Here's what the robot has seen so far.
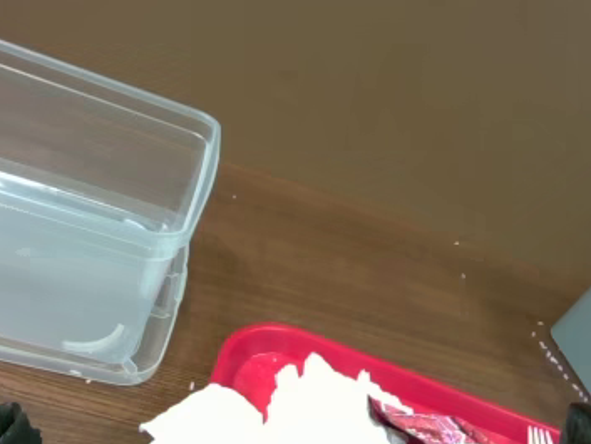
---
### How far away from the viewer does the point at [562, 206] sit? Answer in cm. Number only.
66.0

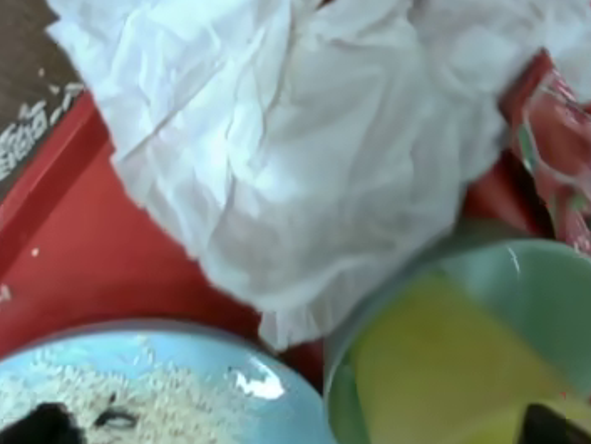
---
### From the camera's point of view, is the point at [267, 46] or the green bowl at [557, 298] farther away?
green bowl at [557, 298]

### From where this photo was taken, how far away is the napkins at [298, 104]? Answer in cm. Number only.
15.5

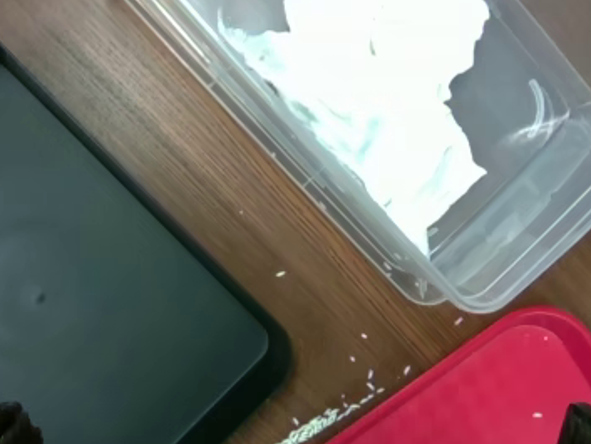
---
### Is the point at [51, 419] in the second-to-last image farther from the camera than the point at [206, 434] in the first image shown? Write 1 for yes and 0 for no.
0

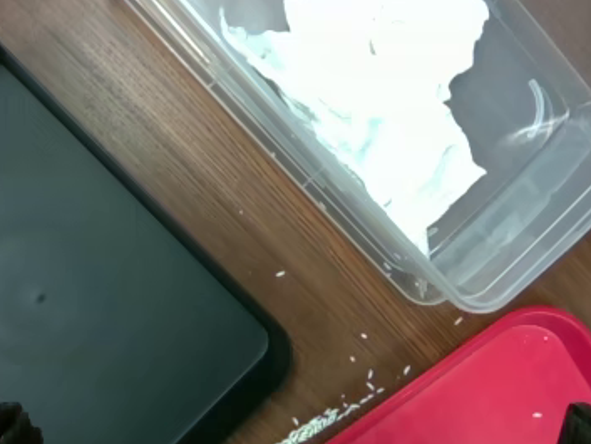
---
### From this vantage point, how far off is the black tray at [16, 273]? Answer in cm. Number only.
32.2

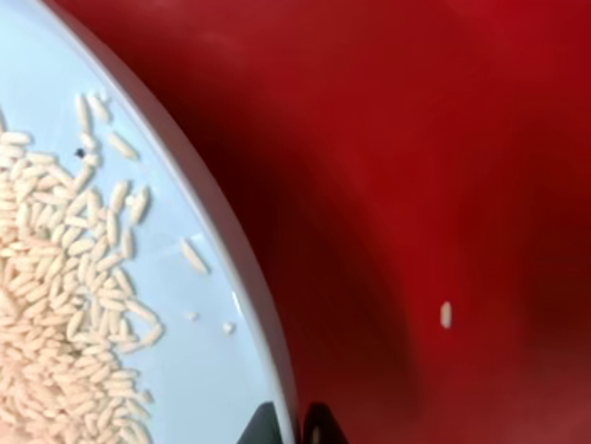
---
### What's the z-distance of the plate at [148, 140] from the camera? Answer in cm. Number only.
10.9

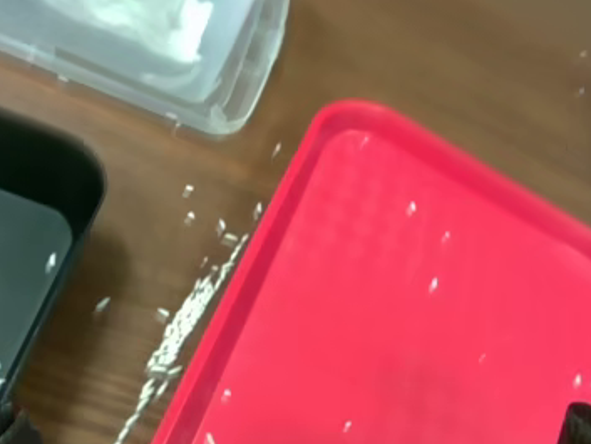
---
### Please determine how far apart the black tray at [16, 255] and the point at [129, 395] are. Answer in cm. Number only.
7.4

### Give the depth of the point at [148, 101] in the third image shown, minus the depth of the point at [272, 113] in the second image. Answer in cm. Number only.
18.1

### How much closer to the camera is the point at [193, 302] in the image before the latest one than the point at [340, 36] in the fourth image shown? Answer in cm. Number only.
21.7

